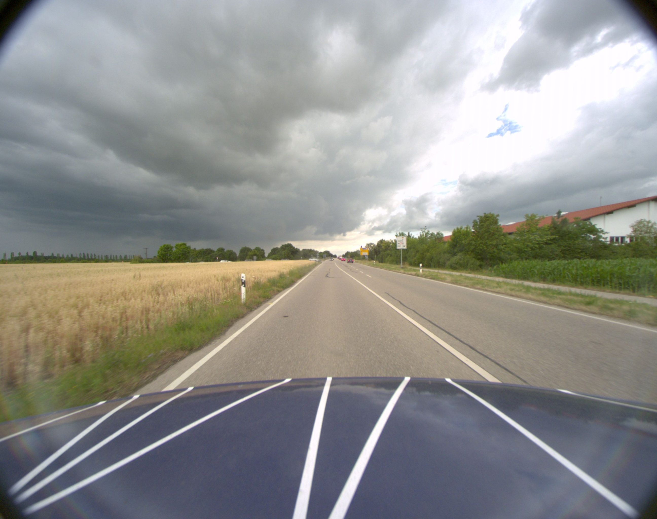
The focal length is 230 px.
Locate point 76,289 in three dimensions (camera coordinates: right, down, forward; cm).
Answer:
(-730, 78, 664)

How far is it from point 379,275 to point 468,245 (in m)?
14.7

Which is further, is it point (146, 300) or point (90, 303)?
point (146, 300)

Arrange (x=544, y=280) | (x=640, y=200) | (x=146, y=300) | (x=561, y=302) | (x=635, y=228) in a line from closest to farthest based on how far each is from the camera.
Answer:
(x=146, y=300)
(x=561, y=302)
(x=544, y=280)
(x=635, y=228)
(x=640, y=200)

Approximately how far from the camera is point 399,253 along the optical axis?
5345 cm

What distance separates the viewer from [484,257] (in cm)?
2722

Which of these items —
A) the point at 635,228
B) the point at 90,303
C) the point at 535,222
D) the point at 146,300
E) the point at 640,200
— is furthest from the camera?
the point at 640,200

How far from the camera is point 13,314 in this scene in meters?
3.96

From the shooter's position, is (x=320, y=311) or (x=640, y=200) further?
(x=640, y=200)

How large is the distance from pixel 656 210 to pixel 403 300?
171 ft

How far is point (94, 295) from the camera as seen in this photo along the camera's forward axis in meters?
5.90

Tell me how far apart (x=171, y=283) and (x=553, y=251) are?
3419 cm

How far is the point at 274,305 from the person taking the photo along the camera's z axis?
840 cm

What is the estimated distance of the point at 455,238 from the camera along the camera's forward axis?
3105 cm

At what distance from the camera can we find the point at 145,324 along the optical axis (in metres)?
4.98

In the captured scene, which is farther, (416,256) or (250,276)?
(416,256)

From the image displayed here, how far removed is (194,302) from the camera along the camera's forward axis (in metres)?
6.90

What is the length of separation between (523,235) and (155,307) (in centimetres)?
3534

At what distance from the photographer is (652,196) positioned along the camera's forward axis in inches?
1285

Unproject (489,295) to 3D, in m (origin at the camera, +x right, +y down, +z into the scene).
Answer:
(6.74, 1.41, 9.73)

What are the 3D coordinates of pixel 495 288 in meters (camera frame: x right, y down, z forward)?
(7.53, 1.19, 10.48)

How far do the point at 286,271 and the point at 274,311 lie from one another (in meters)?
12.4

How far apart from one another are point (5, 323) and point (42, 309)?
104 cm
